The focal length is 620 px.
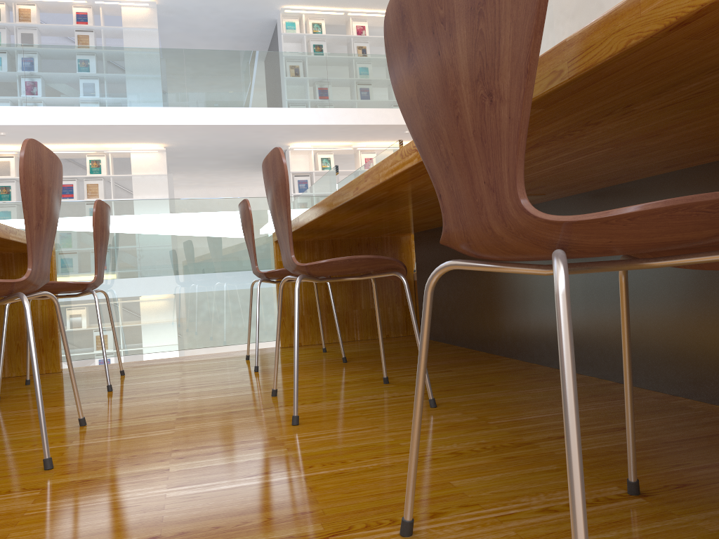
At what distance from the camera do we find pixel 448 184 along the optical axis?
707 millimetres

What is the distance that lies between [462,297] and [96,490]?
1907 millimetres

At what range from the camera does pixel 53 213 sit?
59.1 inches

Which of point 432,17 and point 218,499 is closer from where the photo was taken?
point 432,17

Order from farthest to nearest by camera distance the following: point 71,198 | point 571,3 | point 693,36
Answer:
1. point 571,3
2. point 71,198
3. point 693,36

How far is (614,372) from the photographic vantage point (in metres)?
1.78

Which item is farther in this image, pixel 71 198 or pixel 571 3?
pixel 571 3

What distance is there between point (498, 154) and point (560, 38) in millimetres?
9796

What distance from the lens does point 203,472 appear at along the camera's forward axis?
3.87ft

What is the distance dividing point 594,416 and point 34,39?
9148 millimetres

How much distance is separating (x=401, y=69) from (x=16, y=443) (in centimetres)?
134

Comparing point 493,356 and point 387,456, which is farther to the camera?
point 493,356

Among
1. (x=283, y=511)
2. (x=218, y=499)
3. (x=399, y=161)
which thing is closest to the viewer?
(x=283, y=511)

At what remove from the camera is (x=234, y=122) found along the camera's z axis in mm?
7806

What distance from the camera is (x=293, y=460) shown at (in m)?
1.22

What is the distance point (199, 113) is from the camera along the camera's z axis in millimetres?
7699

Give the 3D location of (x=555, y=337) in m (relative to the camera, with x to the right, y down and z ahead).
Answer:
(0.65, 0.23, 2.07)

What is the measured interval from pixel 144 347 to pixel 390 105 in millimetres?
6164

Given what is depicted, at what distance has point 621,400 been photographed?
5.09ft

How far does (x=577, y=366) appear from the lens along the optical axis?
6.41 feet

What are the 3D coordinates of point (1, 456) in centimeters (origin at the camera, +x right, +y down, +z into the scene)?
(-80, 42, 140)

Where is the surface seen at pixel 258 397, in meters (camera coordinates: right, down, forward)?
(-0.31, 0.39, 1.91)

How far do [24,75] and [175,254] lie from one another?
5.58 meters
